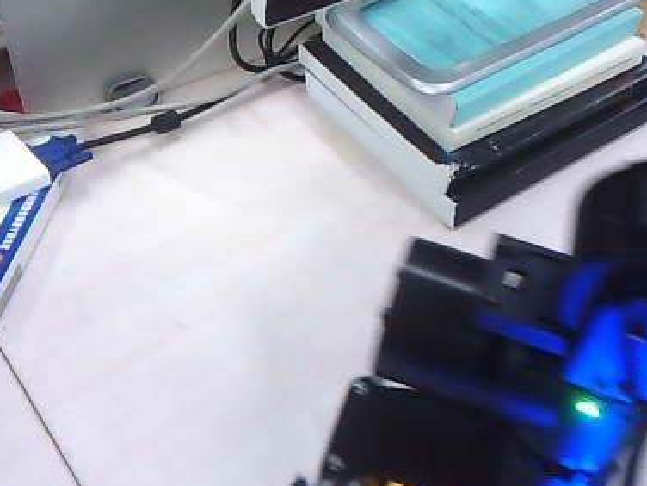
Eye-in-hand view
- Report the depth value at the surface at [484, 166]. Round it.
- approx. 62 cm
- what depth is the surface at [537, 47] at
Round it.
- approx. 64 cm
- Which is farther from the spot the photo was taken from, the surface at [236, 357] or the surface at [553, 343]?
- the surface at [236, 357]
- quick q: the surface at [308, 288] under 26 cm from the cam? Reply YES or NO.
- NO
- Report the depth value at the surface at [317, 261]. Round it.
- approx. 61 cm
- Measure the surface at [606, 293] to the surface at [537, 47], straight line. Round it.
- approx. 43 cm
